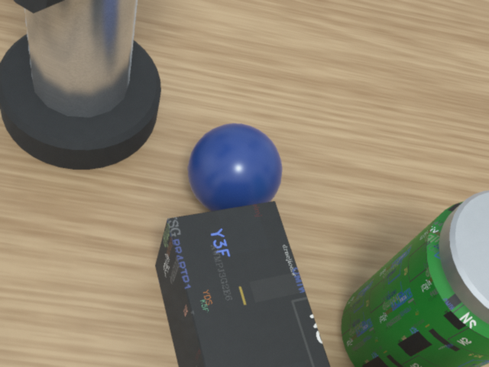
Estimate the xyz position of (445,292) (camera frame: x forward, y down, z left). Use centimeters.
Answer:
(31.6, 5.5, -10.1)

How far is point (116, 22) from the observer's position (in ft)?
1.21

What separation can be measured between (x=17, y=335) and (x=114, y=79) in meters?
0.17

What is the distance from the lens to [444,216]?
0.34m

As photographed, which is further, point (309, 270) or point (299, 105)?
point (299, 105)

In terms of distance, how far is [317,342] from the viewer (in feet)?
1.15

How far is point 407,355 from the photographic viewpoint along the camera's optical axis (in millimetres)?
367

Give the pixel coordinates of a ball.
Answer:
(234, 167)

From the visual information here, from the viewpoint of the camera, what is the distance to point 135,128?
1.457ft

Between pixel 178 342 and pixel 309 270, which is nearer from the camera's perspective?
pixel 178 342

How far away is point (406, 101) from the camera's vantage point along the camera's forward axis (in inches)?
22.02

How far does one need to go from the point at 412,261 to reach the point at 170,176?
20.1 centimetres

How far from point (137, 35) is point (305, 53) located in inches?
5.79

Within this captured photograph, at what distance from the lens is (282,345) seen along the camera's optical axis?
346 mm

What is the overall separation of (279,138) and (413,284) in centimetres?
20.4

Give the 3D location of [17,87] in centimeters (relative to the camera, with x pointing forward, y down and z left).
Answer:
(43.7, -6.7, 15.7)

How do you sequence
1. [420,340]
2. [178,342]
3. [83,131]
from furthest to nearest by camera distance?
1. [83,131]
2. [178,342]
3. [420,340]

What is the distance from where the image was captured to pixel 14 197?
1.427 ft
